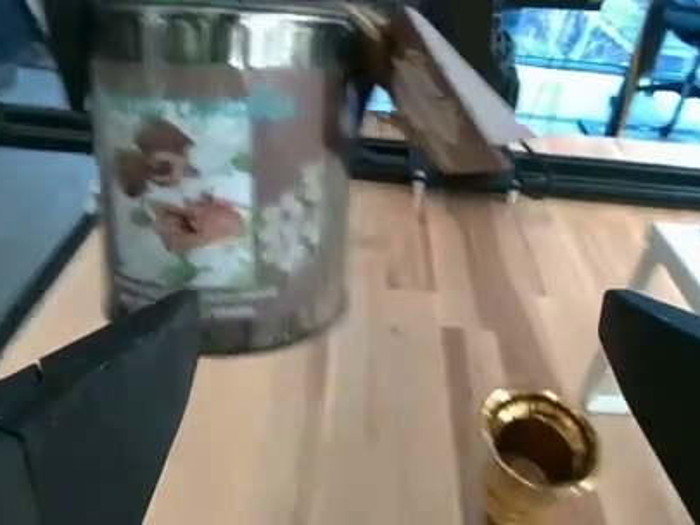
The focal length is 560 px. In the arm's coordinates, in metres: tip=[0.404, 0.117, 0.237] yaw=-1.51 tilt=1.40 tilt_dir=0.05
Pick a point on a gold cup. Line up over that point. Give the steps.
Gold cup: at (543, 429)
Spot straight below the gripper: below the picture
Gap right in the picture ≈ 0.045 m
Gap up in the picture ≈ 0.021 m
Picture right, in the arm's axes = (cos(yaw), sin(yaw)) = (cos(-1.51), sin(-1.51)) = (0.061, -0.998)
Picture up, in the arm's axes = (-sin(yaw), cos(yaw)) = (0.998, 0.061)
Move = gap right × picture right + gap up × picture up = 0.045 × (0.061, -0.998) + 0.021 × (0.998, 0.061) = (0.024, -0.044) m
New position = tip + move = (0.404, 0.117) + (0.024, -0.044) = (0.428, 0.073) m
Length of the move = √(0.024² + (-0.044)²) = 0.050 m
Lined up before the move (within 0.02 m)? 0.050 ≥ 0.02, so no
